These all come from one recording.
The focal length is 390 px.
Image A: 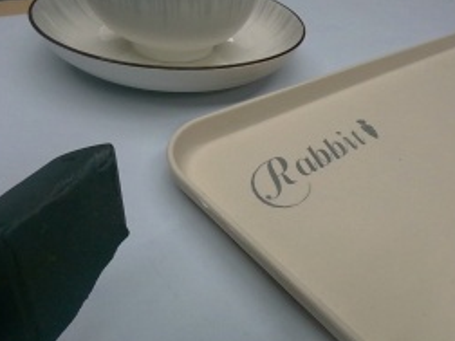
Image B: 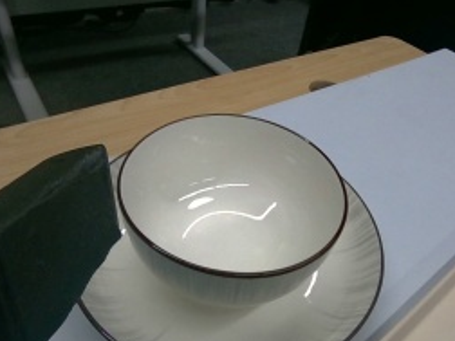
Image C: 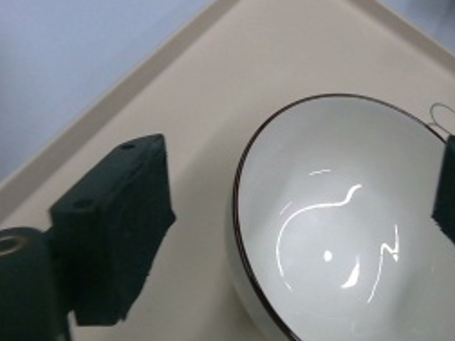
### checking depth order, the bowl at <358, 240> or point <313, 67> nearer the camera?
the bowl at <358, 240>

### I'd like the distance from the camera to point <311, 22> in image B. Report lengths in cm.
134.3 centimeters

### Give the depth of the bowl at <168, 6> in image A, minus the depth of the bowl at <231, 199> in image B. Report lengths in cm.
-4.6 centimeters

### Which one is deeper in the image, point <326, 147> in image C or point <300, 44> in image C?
point <300, 44> in image C

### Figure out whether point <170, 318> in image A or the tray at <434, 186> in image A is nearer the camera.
point <170, 318> in image A

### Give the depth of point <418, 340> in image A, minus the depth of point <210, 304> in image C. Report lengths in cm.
-5.3 centimeters

